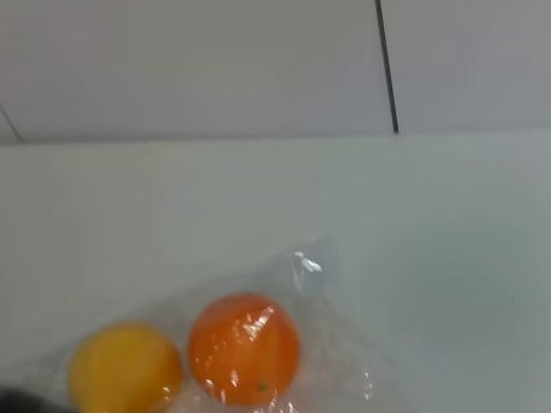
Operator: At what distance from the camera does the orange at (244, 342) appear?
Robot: 480 mm
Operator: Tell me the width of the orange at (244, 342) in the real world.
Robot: 74 mm
